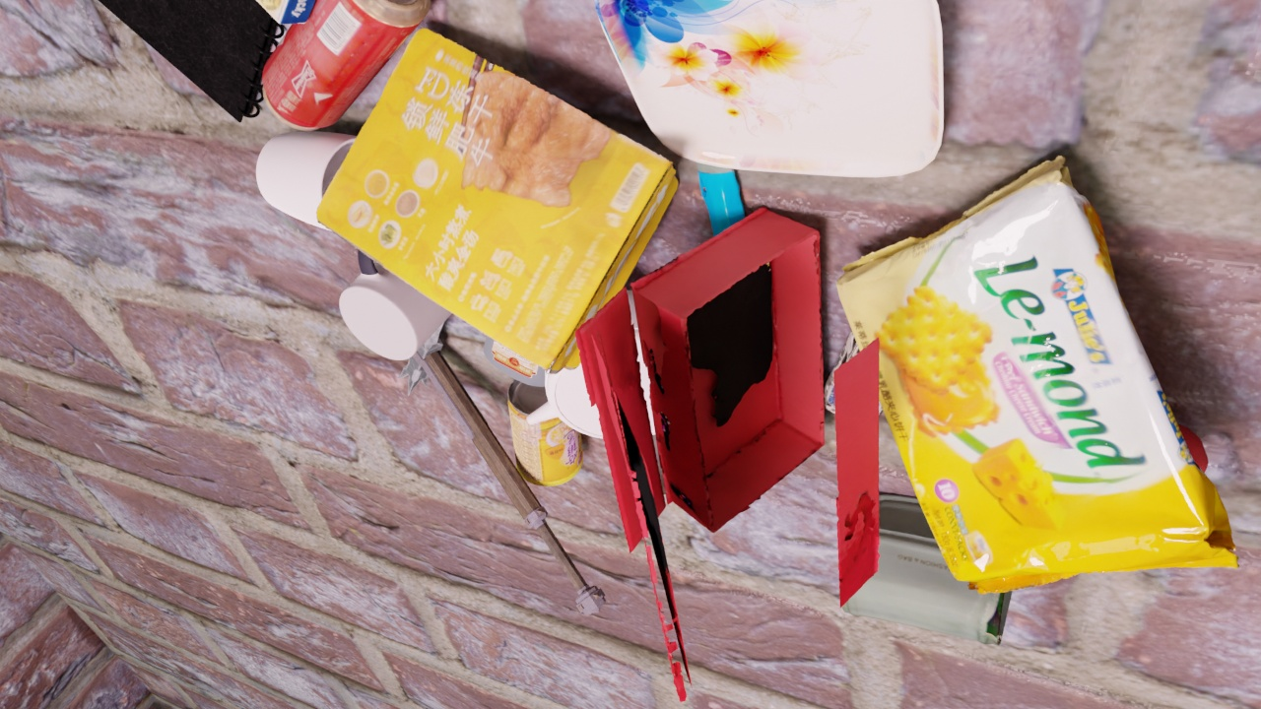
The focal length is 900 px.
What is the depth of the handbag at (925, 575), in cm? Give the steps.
Edges: (844, 605), (1000, 641)
Physical span ≈ 12.8 cm
Span in pixels = √((1000 − 844)² + (641 − 605)²) = 160 px
Depth = focal length × physical span / span in pixels = 900 × 12.8 / 160 = 72.0 cm
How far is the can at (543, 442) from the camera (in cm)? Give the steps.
Edges: (539, 387), (553, 486)
Physical span ≈ 9.6 cm
Span in pixels = √((553 − 539)² + (486 − 387)²) = 100 px
Depth = focal length × physical span / span in pixels = 900 × 9.6 / 100 = 86.4 cm
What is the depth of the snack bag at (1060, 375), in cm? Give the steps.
Edges: (1049, 160), (1228, 568)
Physical span ≈ 27.2 cm
Span in pixels = √((1228 − 1049)² + (568 − 160)²) = 446 px
Depth = focal length × physical span / span in pixels = 900 × 27.2 / 446 = 54.9 cm
